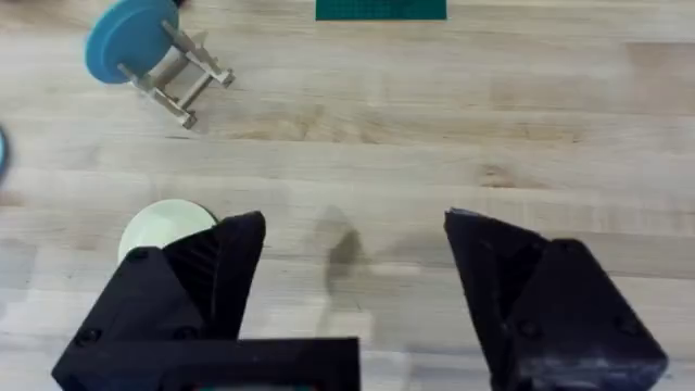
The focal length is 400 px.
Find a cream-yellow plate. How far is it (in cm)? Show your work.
Pixel: (172, 218)
Opposite edges: (120, 239), (201, 207)
Size in the image = √((201 − 120)² + (239 − 207)²) = 87 px
Actual size ≈ 9.7 cm
Depth = focal length × actual size ÷ size in the image = 400 × 9.7 ÷ 87 = 44.6 cm
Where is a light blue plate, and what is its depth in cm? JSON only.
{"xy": [128, 41], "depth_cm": 40.0}
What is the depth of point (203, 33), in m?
0.492
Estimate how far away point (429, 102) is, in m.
0.464
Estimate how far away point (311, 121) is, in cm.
46.5
